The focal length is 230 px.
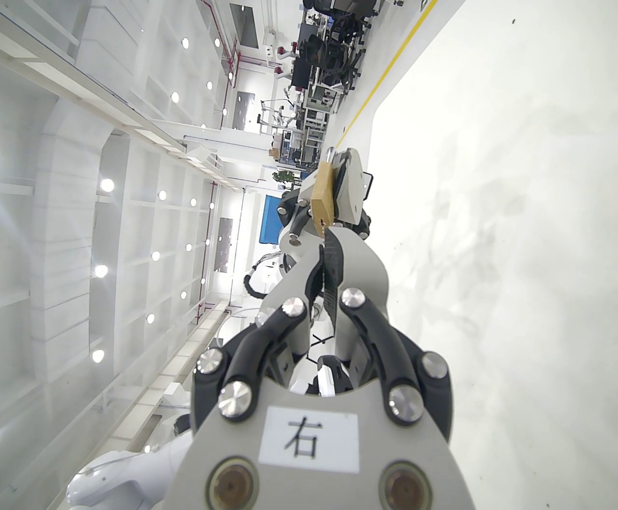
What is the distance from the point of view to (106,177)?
11.181 ft

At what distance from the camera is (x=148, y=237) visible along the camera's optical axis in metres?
4.46

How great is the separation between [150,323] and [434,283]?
5991mm

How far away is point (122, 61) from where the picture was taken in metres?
3.12

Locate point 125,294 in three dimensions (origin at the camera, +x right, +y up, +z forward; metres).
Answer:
(-3.379, -1.006, 3.992)

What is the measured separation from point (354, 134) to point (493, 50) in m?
3.73

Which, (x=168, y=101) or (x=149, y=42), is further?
(x=168, y=101)

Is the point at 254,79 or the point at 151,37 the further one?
the point at 254,79

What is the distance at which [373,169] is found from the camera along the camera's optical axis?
1.835 feet

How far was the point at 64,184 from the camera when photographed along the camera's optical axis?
8.756 ft

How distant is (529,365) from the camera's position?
174mm

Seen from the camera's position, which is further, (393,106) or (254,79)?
(254,79)

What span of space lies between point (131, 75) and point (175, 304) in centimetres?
477.6

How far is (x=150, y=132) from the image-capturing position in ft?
11.83

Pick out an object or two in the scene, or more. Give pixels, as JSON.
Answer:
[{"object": "brass lock", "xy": [323, 200]}]

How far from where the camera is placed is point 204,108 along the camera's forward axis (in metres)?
5.63

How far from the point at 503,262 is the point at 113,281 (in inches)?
195.91

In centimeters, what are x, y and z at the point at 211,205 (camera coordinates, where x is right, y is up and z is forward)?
(-283.4, 97.3, 652.4)
